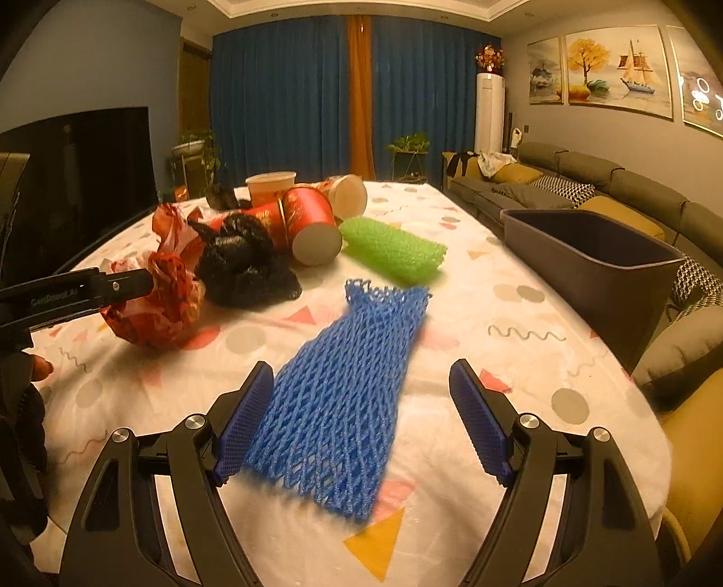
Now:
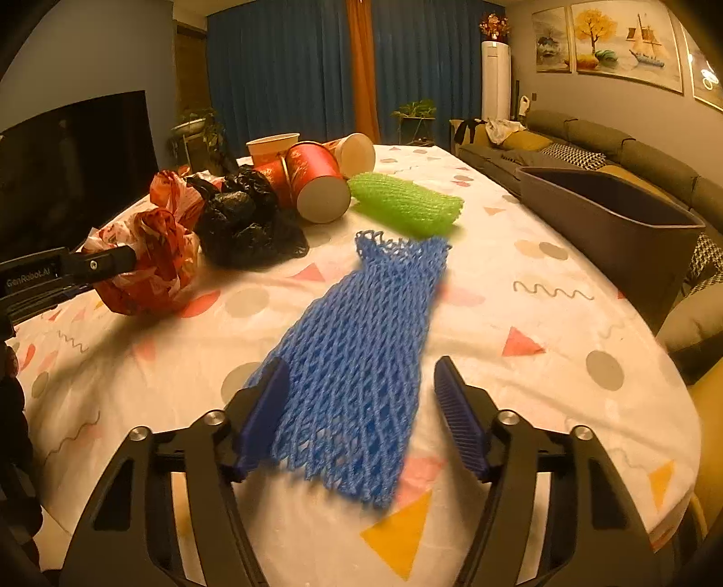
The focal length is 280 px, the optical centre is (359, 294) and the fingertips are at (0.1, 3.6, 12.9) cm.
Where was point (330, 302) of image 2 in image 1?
[321, 344]
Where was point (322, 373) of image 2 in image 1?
[313, 406]
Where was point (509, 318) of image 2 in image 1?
[481, 360]
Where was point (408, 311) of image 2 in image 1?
[389, 356]
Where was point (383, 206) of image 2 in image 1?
[372, 252]
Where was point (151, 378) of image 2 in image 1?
[158, 403]
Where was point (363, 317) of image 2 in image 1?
[349, 359]
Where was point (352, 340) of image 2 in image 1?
[340, 379]
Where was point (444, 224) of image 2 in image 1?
[427, 270]
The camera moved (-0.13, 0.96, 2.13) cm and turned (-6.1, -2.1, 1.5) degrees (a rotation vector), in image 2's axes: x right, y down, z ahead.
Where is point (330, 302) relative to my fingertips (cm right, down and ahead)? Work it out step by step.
Match in image 1: (321, 344)
Lens distortion: too large to triangulate
Depth: about 15.7 cm
Right of the camera = (x - centre x) * depth / focal length = (330 - 359) * 15.7 / 280 = -1.6 cm
Down from the camera = (y - centre y) * depth / focal length = (302 - 294) * 15.7 / 280 = 0.4 cm
Offset = (right, down, depth) - fingertips = (-1.6, 0.4, 15.7) - (0.1, 3.6, 12.9) = (-1.7, -3.2, 2.8) cm
Between the fingers? no
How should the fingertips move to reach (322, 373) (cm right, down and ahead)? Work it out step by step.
Match in image 1: (313, 406)
Lens distortion: small
Corrected for the turn = (313, 406) rotated by (6.1, 2.1, -1.5) degrees = (327, 373)
Disparity in x = 327 - 322 = 5 px, too small to triangulate
Depth: about 12.1 cm
Right of the camera = (x - centre x) * depth / focal length = (322 - 359) * 12.1 / 280 = -1.6 cm
Down from the camera = (y - centre y) * depth / focal length = (373 - 294) * 12.1 / 280 = 3.4 cm
Offset = (right, down, depth) - fingertips = (-1.6, 3.4, 12.1) - (0.1, 3.6, 12.9) = (-1.7, -0.2, -0.8) cm
Between the fingers? yes
